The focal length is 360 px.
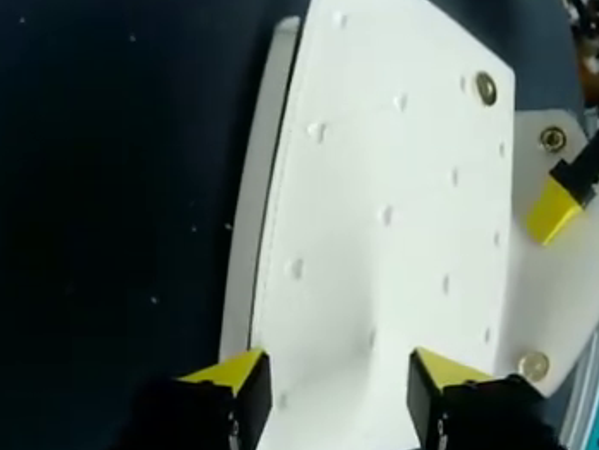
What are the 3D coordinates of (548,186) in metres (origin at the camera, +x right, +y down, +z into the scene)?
(0.137, -0.021, 0.167)

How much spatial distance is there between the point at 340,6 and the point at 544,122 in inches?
6.25

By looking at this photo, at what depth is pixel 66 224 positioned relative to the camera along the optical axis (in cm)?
12.2

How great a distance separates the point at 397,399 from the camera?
132 millimetres

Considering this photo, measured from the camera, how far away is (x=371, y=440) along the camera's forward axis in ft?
0.422

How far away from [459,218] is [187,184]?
0.118 m

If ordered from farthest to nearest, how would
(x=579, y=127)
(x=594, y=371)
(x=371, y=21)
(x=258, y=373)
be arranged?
1. (x=594, y=371)
2. (x=579, y=127)
3. (x=371, y=21)
4. (x=258, y=373)

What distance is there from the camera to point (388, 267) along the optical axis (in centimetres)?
13.1

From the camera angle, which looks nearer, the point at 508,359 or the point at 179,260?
the point at 179,260

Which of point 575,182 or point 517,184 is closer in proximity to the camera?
point 575,182

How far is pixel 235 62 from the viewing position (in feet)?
0.520

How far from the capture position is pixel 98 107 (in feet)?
0.421

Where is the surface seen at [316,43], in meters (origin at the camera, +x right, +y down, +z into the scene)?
(0.005, -0.063, 0.116)

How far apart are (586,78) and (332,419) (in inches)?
86.96

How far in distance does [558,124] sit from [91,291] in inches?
10.57

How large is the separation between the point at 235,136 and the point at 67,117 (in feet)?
0.250

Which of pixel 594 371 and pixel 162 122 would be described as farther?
pixel 594 371

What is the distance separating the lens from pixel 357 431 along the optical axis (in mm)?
126

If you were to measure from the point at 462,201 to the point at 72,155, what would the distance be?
16.7cm

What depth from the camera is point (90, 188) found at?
12.7 cm

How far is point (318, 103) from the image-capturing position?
0.384 ft

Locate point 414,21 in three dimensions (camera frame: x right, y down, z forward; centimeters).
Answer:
(4.9, -9.1, 13.8)

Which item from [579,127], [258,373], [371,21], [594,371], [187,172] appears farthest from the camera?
[594,371]
